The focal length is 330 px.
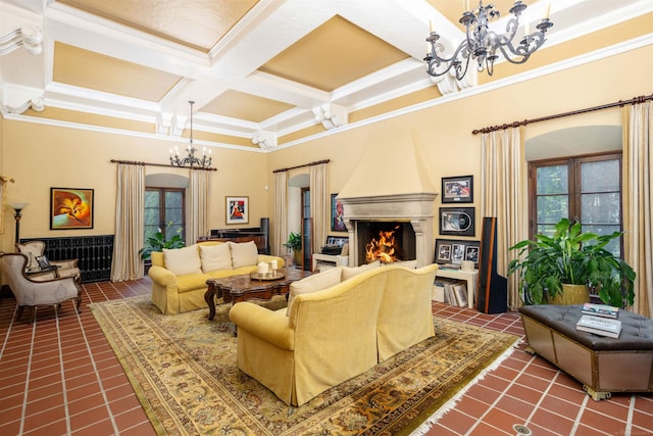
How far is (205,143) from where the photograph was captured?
8078 millimetres

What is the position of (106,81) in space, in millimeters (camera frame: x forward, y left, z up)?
(5703, 3820, 2375)

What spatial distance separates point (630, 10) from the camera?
361 cm

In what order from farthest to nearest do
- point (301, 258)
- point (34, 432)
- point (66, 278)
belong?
point (301, 258) > point (66, 278) > point (34, 432)

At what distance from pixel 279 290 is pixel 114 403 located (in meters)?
2.02

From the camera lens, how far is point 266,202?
926 cm

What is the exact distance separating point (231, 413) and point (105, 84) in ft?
20.0

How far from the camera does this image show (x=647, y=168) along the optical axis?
354 centimetres

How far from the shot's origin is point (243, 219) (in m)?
8.79

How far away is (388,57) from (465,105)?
140 centimetres

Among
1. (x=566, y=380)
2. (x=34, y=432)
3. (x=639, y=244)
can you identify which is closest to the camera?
(x=34, y=432)

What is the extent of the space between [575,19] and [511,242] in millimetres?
2767

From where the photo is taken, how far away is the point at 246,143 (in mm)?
8812

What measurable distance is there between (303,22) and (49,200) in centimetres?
589

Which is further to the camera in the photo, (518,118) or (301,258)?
(301,258)

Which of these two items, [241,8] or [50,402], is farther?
[241,8]

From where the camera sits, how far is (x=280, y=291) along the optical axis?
4137mm

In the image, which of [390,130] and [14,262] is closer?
[14,262]

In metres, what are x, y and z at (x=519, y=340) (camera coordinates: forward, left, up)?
(3.53, -2.08, -1.32)

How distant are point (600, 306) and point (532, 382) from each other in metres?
0.94

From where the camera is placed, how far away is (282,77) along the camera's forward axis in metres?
5.47

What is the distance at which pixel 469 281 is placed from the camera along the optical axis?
4.74 meters

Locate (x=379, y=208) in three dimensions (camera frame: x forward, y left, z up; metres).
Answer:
(5.70, -0.91, 0.16)
